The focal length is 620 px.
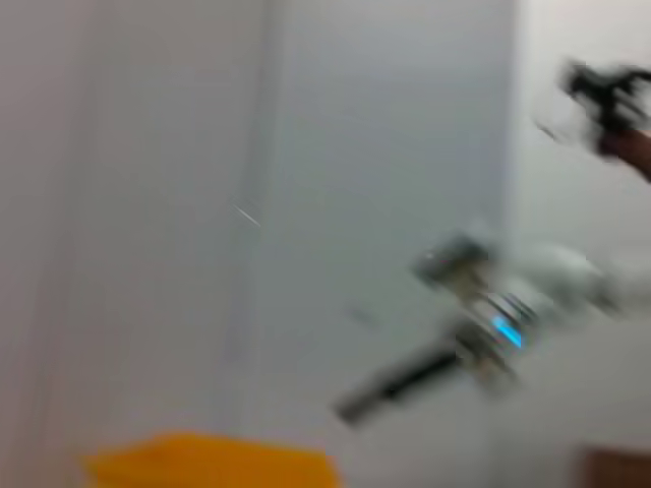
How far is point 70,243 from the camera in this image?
24.60 inches

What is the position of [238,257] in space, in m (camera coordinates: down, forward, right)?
(0.016, 0.935, -0.121)

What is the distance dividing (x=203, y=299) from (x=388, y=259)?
11.12 inches

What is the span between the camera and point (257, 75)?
3.165 feet

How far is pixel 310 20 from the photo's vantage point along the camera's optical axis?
102.9 centimetres

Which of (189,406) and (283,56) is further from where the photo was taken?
(283,56)

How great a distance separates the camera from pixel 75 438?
2.084 ft

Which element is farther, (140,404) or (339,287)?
(339,287)

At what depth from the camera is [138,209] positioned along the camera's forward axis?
2.363 ft

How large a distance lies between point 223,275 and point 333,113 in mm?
320

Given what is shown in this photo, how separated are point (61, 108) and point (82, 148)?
0.150 feet

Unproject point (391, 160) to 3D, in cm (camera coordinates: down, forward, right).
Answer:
(-13.4, 95.7, 11.2)

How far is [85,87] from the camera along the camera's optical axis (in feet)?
2.109

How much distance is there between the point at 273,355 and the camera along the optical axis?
38.81 inches

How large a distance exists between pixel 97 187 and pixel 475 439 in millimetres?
599

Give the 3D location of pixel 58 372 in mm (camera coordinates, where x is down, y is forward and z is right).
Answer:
(123, 612, -254)

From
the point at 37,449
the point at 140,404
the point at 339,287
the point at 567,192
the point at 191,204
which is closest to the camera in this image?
the point at 37,449

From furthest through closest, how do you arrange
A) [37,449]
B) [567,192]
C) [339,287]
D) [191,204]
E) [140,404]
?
[567,192]
[339,287]
[191,204]
[140,404]
[37,449]

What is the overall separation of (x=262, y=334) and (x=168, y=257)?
275 millimetres

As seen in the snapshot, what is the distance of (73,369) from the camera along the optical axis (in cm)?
63.1

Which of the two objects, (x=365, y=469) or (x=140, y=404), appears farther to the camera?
(x=365, y=469)

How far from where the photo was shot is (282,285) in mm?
995

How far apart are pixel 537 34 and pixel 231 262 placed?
914 millimetres
